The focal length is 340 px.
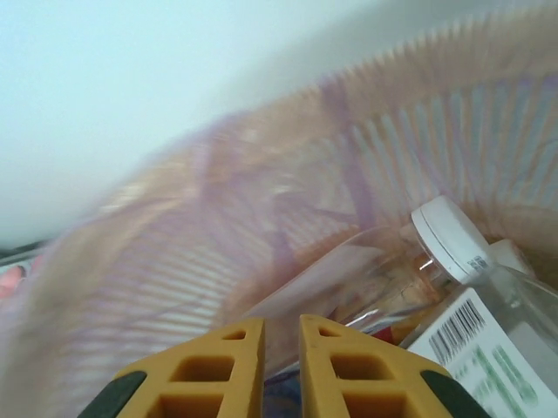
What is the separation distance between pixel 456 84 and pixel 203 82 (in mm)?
298

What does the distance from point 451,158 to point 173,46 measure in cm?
27.6

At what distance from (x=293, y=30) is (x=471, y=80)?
0.790ft

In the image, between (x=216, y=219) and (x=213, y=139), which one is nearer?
(x=213, y=139)

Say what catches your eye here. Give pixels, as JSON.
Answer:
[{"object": "binned bottles", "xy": [392, 279]}]

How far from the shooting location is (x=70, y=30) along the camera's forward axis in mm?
292

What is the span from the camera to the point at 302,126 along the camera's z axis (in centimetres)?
11.4

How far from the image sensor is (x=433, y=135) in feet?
0.394

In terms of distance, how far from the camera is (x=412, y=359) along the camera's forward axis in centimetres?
6.8

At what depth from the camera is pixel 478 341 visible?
0.395ft

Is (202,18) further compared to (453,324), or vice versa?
(202,18)

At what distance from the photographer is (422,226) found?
15.1cm

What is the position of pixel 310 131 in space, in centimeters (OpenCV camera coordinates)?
(1.0, -2.6, 11.5)

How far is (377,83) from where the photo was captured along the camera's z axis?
103 millimetres

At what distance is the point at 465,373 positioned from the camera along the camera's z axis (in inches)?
4.62

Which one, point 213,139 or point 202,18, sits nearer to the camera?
point 213,139

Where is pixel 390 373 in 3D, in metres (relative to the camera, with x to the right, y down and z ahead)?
(0.021, 0.031, 0.065)

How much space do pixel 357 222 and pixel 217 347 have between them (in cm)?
11.3
